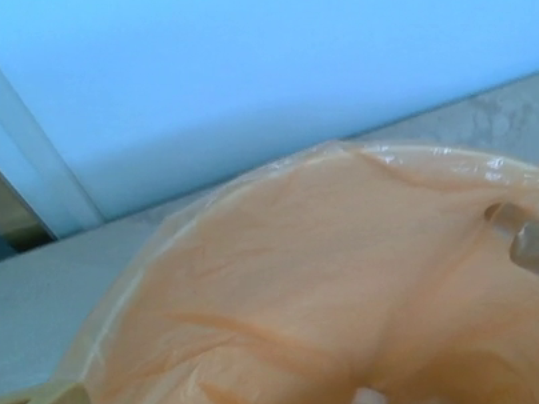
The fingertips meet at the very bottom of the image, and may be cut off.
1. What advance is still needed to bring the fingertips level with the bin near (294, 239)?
17.8cm
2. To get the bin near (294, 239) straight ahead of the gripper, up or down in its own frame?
down
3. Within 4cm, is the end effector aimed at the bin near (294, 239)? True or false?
false
